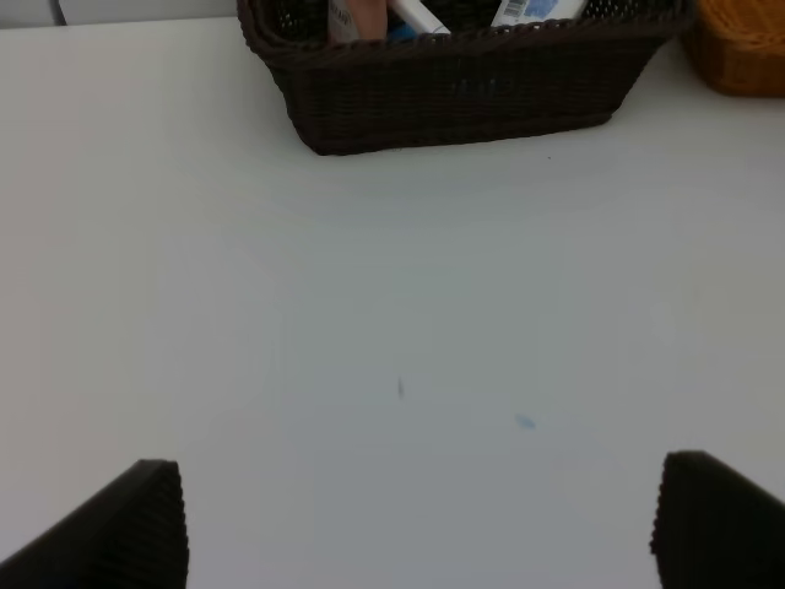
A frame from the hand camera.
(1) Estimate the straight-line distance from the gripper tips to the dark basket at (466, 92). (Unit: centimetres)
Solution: Looks like 38.1 cm.
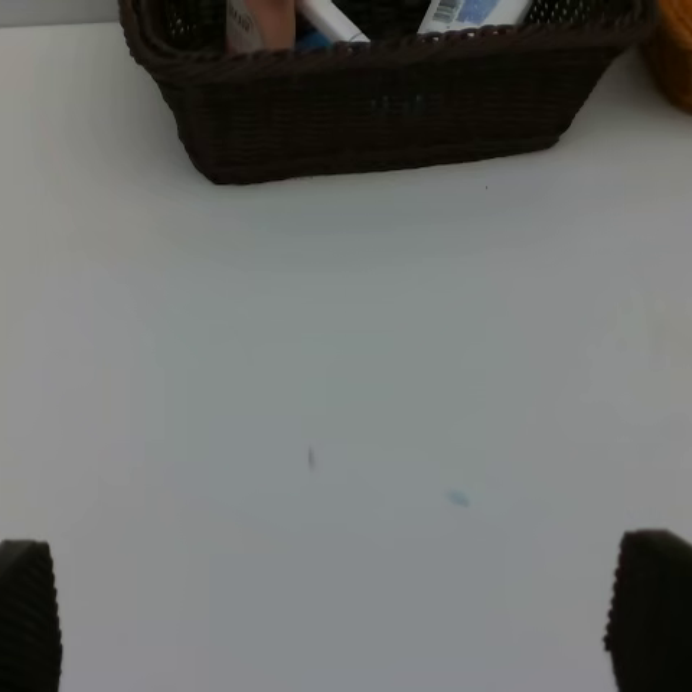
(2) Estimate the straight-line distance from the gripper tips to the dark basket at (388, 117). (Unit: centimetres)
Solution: Looks like 38.6 cm.
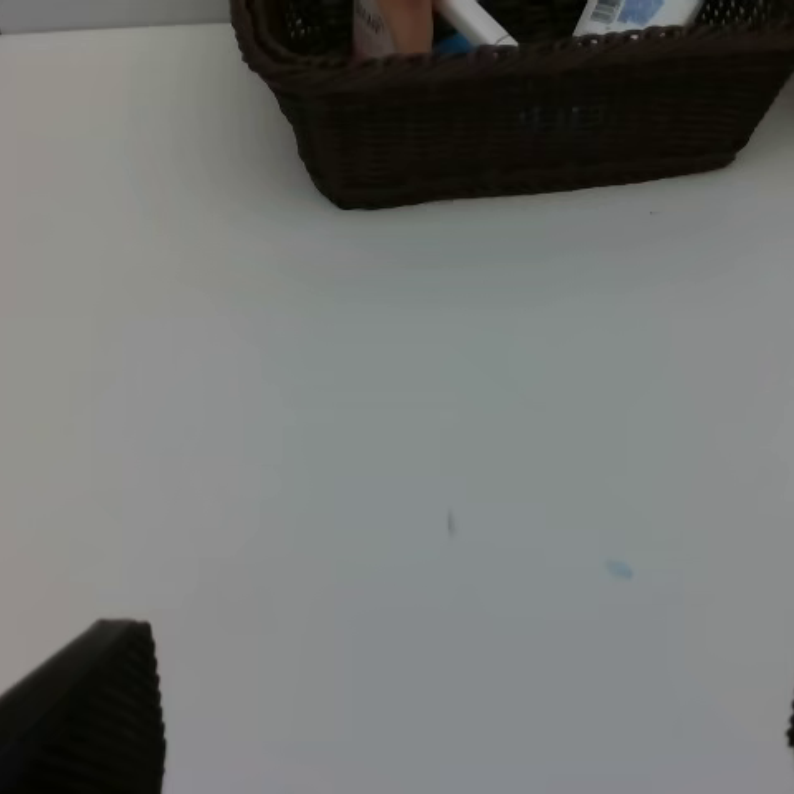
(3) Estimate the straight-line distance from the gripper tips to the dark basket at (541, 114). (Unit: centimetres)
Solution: Looks like 37.6 cm.
